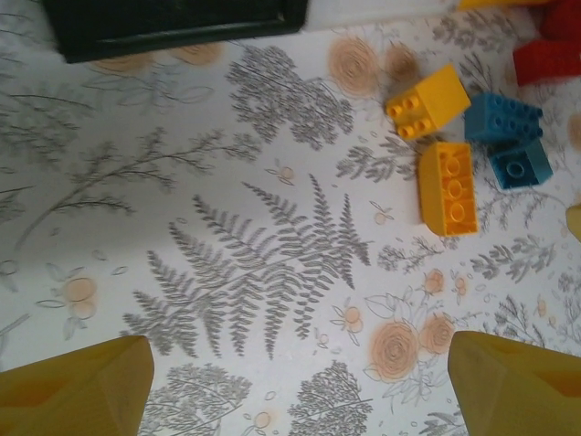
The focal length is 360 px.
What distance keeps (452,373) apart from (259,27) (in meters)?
0.174

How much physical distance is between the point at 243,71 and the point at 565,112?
31.8 cm

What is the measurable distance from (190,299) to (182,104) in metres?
0.106

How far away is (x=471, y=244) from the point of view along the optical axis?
276mm

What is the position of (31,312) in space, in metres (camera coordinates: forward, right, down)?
(0.163, -0.119, 0.043)

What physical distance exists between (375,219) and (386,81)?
0.326ft

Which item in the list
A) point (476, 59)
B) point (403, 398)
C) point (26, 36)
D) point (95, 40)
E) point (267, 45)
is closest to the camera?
point (95, 40)

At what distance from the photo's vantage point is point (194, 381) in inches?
7.44

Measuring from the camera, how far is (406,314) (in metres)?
0.246

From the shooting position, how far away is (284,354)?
0.210 meters

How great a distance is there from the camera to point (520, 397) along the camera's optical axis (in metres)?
0.065

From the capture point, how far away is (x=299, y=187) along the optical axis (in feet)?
0.722

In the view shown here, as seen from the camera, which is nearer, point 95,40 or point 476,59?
point 95,40

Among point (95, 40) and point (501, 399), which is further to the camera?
point (95, 40)

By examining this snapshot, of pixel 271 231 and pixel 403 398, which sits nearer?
pixel 271 231

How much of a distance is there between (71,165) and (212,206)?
0.232 feet

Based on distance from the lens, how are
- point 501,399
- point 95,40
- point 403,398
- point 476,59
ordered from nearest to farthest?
point 501,399, point 95,40, point 403,398, point 476,59

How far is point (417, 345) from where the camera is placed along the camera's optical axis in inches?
9.81

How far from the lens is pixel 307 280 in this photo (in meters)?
0.218

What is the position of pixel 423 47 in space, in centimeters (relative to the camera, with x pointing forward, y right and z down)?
(26.8, 10.1, -12.9)

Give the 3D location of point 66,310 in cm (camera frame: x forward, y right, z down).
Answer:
(16.8, -10.6, 4.4)

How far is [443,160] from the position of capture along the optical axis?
245 mm

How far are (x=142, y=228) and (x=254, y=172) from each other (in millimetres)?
68
